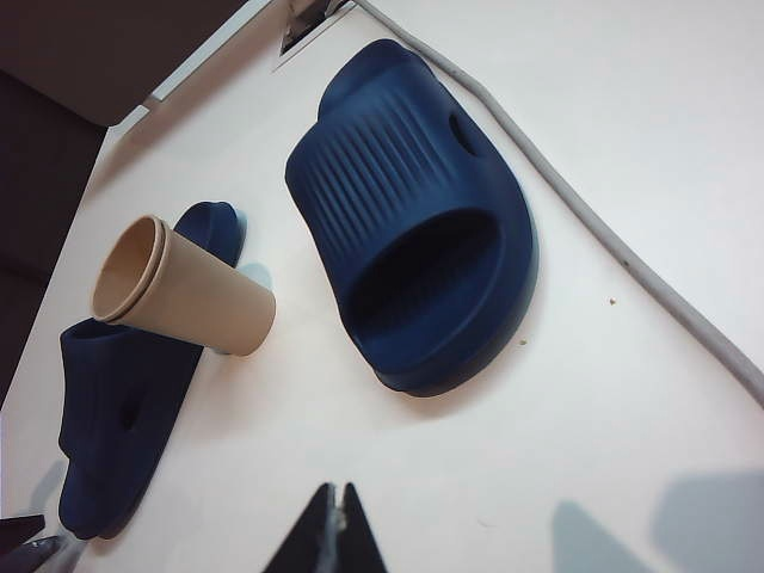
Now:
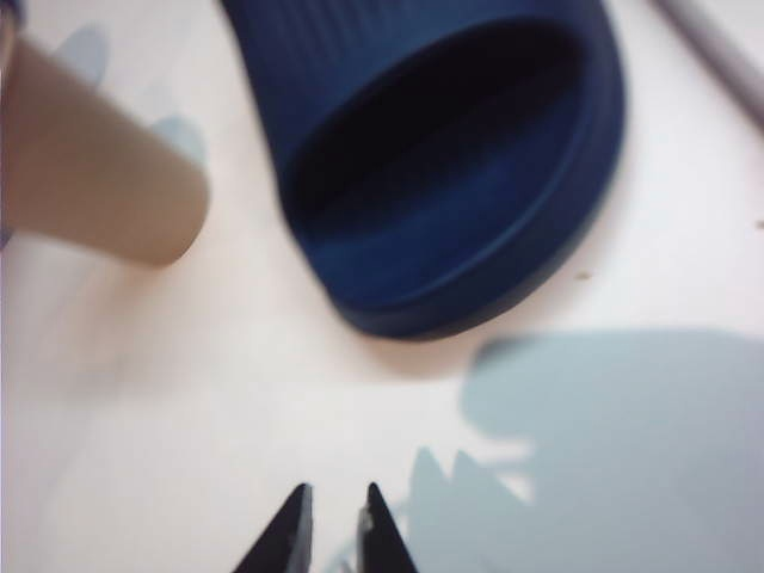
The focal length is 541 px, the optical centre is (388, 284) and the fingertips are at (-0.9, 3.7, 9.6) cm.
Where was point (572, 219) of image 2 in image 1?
[506, 307]
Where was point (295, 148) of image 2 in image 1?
[346, 287]
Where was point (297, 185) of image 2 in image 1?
[350, 307]
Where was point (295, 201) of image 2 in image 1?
[349, 317]
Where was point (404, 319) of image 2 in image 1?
[415, 377]
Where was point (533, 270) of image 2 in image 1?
[487, 340]
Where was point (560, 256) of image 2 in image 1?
[504, 330]
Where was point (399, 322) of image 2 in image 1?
[412, 380]
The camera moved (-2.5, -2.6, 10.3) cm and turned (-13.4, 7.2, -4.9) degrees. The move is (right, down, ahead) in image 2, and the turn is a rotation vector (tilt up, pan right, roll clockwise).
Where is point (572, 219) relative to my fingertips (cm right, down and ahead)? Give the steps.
In image 1: (506, 307)
Lens distortion: small
With the camera's turn undone = (506, 307) rotated by (13.4, -7.2, 4.9) degrees = (440, 187)
Parallax in x = 440 - 572 = -132 px
Pixels from centre = 440 - 388 = 52 px
Depth = (focal length * move right - pixels from centre * move ahead) / parallax = (541 * (-2.5) - 52 * 10.3) / (-132) = (-1352.5 - 535.6) / (-132) = -1888.1 / (-132) = 14.3 cm
Right of the camera = (x - centre x) * depth / focal length = (572 - 388) * 14.3 / 541 = 4.9 cm
Down from the camera = (y - centre y) * depth / focal length = (219 - 284) * 14.3 / 541 = -1.7 cm
From the fingertips = (right, down, depth) - fingertips = (4.9, -1.7, 14.3) - (-0.9, 3.7, 9.6) = (5.8, -5.4, 4.7) cm
Is that point where the fingertips would close? no
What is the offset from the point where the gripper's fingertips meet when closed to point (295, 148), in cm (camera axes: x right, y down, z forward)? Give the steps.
In image 1: (346, 287)
Lens distortion: small, but the point shifts too little to triangulate reliably
Depth by eye: about 15.3 cm
Right of the camera = (x - centre x) * depth / focal length = (295 - 388) * 15.3 / 541 = -2.6 cm
Down from the camera = (y - centre y) * depth / focal length = (148 - 284) * 15.3 / 541 = -3.8 cm
From the fingertips = (right, down, depth) - fingertips = (-2.6, -3.8, 15.3) - (-0.9, 3.7, 9.6) = (-1.7, -7.5, 5.7) cm
Is that point where the fingertips would close? no
